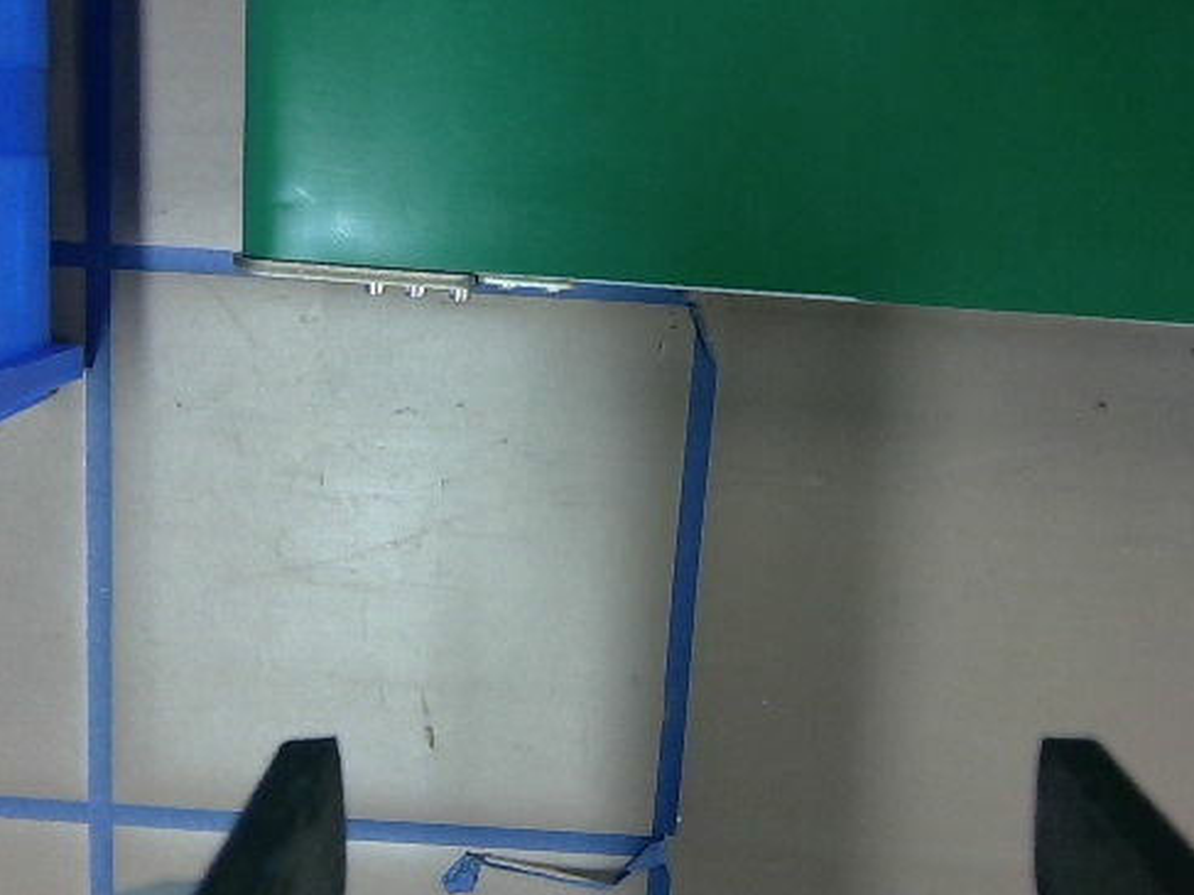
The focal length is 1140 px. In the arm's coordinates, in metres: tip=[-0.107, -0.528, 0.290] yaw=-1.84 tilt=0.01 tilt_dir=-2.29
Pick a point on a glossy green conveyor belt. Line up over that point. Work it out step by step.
Glossy green conveyor belt: pixel (570, 40)
Spot straight below the gripper: (638, 406)
Error right in the picture: about -0.021 m
Error up in the picture: about 0.133 m
Picture right, in the arm's axes = (cos(yaw), sin(yaw)) = (cos(-1.84), sin(-1.84)) = (-0.266, -0.964)
Picture up, in the arm's axes = (-sin(yaw), cos(yaw)) = (0.964, -0.266)
Move = error right * picture right + error up * picture up = -0.021 * (-0.266, -0.964) + 0.133 * (0.964, -0.266) = (0.134, -0.015) m
Goal = tip + move = (-0.107, -0.528) + (0.134, -0.015) = (0.027, -0.543) m
Length of the move = sqrt(0.134^2 + (-0.015)^2) = 0.135 m
Lined up before moving (within 0.02 m)? 0.135 >= 0.02, so no
